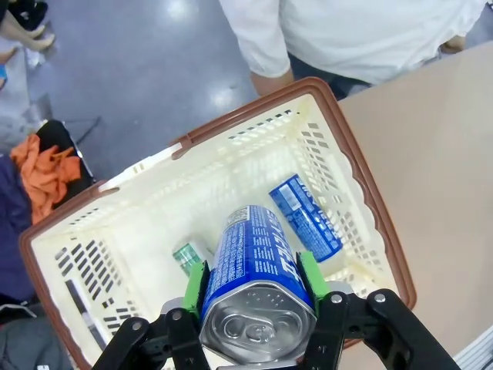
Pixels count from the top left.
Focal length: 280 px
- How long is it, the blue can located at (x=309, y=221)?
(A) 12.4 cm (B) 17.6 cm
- (A) 12.4 cm
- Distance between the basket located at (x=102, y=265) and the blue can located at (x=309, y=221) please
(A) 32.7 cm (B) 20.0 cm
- (A) 32.7 cm
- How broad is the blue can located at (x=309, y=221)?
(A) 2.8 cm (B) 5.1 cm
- (B) 5.1 cm
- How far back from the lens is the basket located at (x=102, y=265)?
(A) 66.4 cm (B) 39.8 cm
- (B) 39.8 cm
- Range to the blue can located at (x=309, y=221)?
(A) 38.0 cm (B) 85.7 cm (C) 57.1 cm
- (A) 38.0 cm
